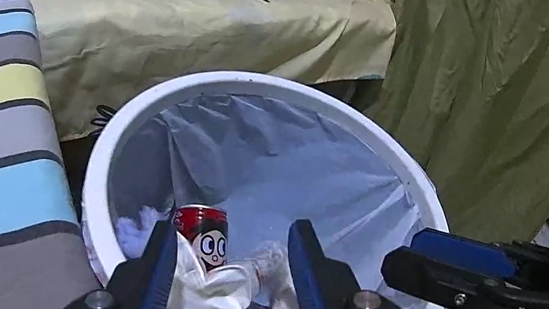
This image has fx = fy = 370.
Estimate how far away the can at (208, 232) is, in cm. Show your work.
Actual size ≈ 5.5 cm
Endpoints: (189, 204), (225, 255)
Size in pixels = sqrt((225 - 189)^2 + (255 - 204)^2) = 62 px
Distance = focal length * actual size / size in pixels = 370 * 5.5 / 62 = 32.8 cm
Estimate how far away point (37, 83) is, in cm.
24.3
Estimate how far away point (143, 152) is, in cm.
25.8
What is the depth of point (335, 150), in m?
0.31
